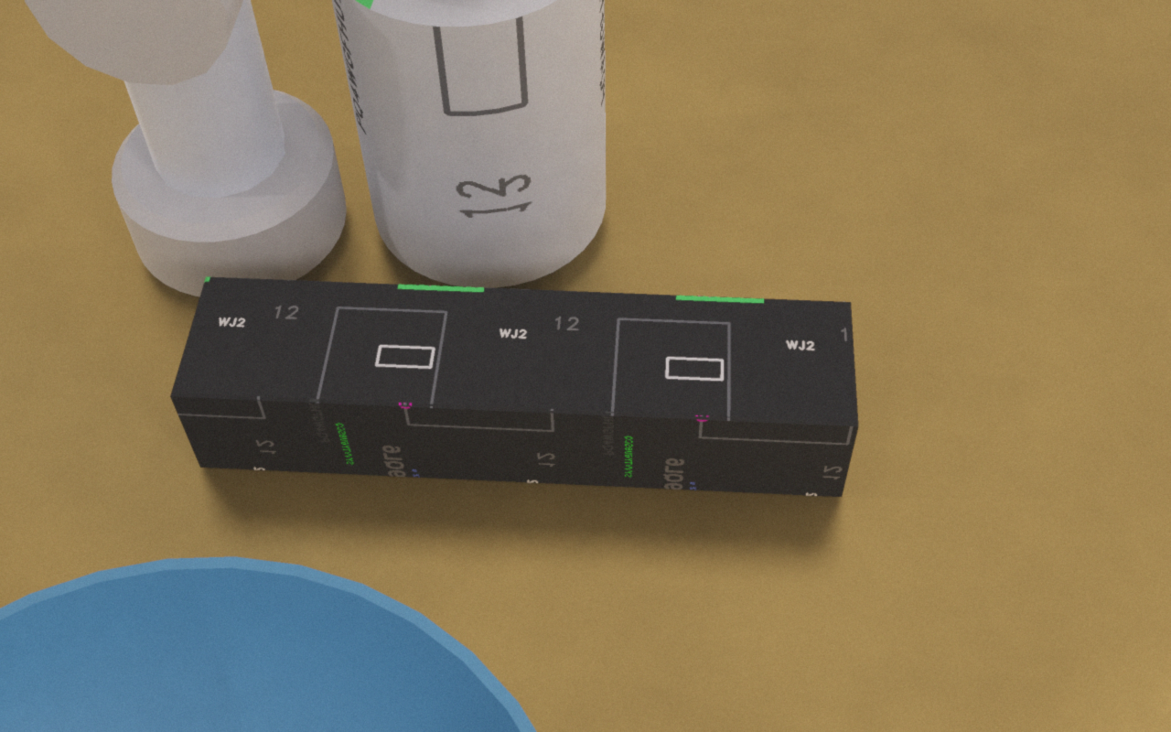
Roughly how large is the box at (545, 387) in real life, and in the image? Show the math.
Physical size ≈ 18.8 cm
Opposite edges: (177, 373), (857, 399)
Size in pixels = √((857 − 177)² + (399 − 373)²) = 680 px
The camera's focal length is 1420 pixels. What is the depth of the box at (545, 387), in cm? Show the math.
Depth = focal length × physical size ÷ size in pixels = 1420 × 18.8 ÷ 680 = 39.3 cm
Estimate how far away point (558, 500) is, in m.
0.412
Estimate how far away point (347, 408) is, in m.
0.390
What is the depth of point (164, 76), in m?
0.388
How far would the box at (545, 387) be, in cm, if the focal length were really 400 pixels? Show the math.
Depth = focal length × physical size ÷ size in pixels = 400 × 18.8 ÷ 680 = 11.1 cm
